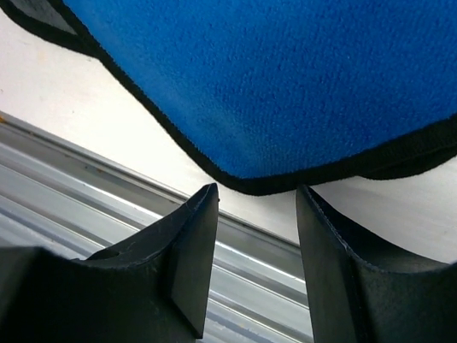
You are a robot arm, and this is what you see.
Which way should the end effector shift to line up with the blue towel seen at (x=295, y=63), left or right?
right
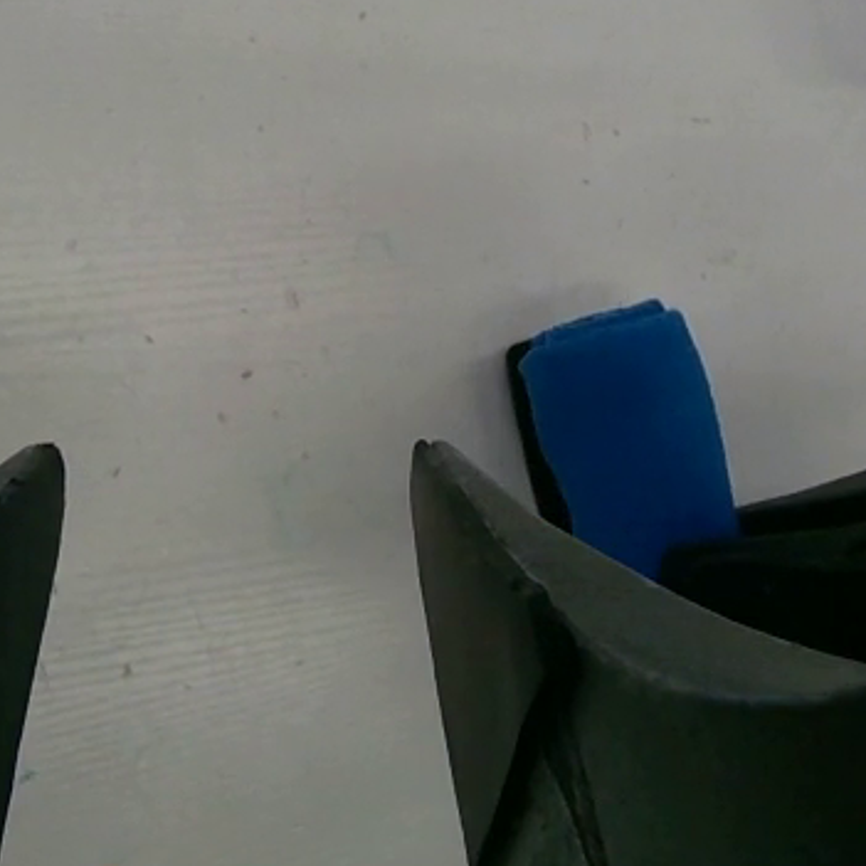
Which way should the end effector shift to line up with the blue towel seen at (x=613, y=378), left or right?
right
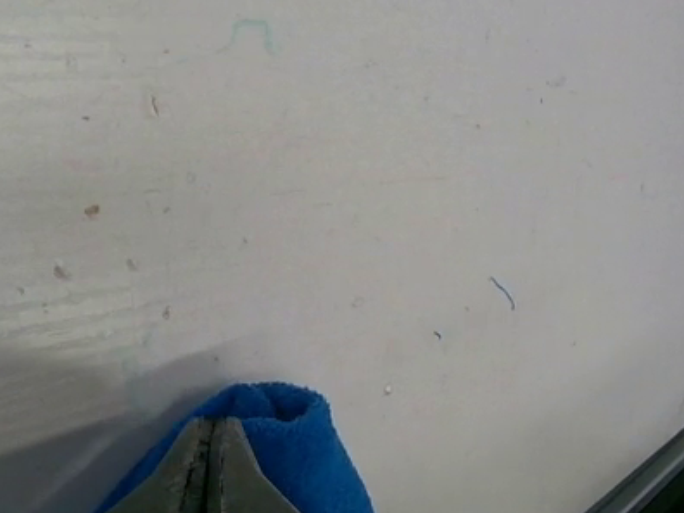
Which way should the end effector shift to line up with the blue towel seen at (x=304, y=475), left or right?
right
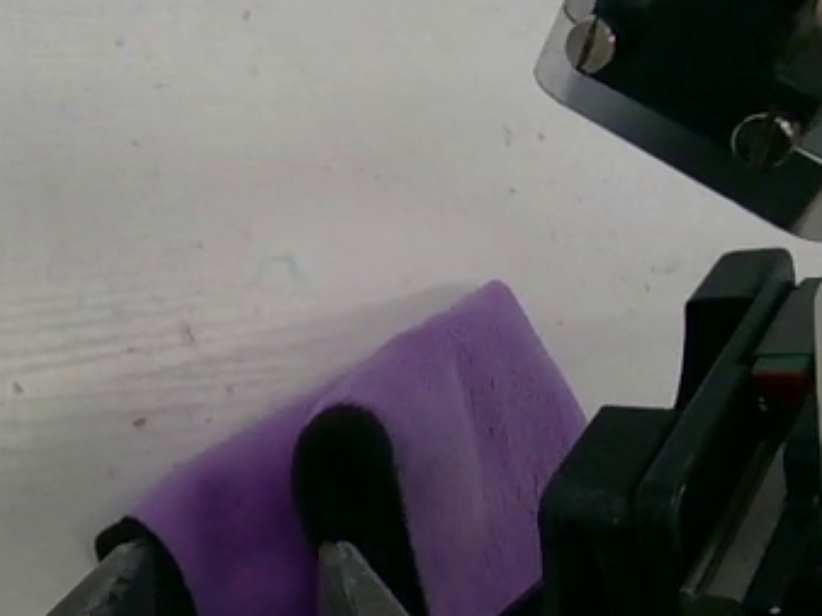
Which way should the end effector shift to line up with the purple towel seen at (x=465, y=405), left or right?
right
